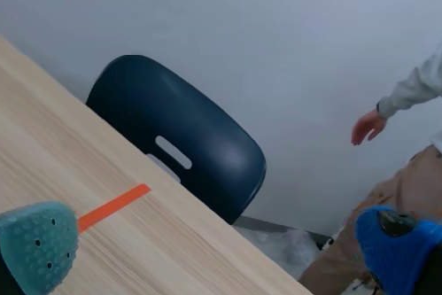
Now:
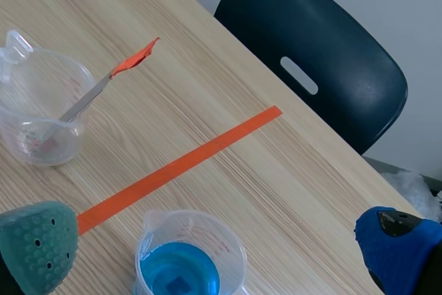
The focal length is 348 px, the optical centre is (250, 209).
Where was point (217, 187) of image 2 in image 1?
[78, 268]
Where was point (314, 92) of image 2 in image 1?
[189, 167]
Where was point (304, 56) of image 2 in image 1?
[175, 135]
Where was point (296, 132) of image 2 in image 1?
[164, 207]
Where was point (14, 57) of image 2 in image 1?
out of view
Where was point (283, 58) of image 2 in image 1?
[157, 138]
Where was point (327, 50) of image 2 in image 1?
[195, 130]
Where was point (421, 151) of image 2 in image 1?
[302, 211]
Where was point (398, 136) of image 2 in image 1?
[280, 199]
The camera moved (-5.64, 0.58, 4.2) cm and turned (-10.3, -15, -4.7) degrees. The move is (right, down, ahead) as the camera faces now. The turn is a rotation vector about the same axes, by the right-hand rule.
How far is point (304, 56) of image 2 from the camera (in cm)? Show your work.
In image 1: (175, 135)
Lens distortion: small
With the camera's turn undone = (175, 135) rotated by (10.3, 15, 4.7) degrees = (275, 66)
Shift in x = 275 - 304 = -29 px
Pixels from centre = 275 - 250 = 25 px
Depth = (focal length * move right - pixels from centre * move ahead) / shift = (348 * (-5.64) - 25 * 4.2) / (-29) = (-1962.72 - 105) / (-29) = -2067.72 / (-29) = 71.3 cm
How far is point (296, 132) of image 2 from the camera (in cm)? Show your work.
In image 1: (164, 207)
Lens distortion: small
With the camera's turn undone = (164, 207) rotated by (10.3, 15, 4.7) degrees = (259, 141)
Shift in x = 259 - 296 = -37 px
Pixels from centre = 259 - 250 = 9 px
Depth = (focal length * move right - pixels from centre * move ahead) / shift = (348 * (-5.64) - 9 * 4.2) / (-37) = (-1962.72 - 37.8) / (-37) = -2000.52 / (-37) = 54.1 cm
